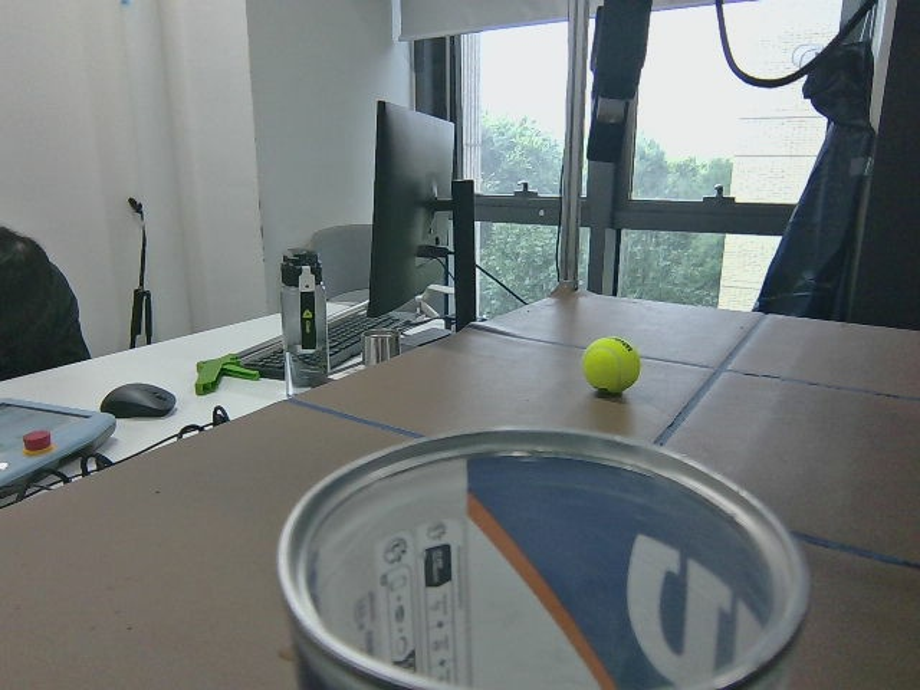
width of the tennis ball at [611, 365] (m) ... 0.065
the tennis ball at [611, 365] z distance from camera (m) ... 0.765
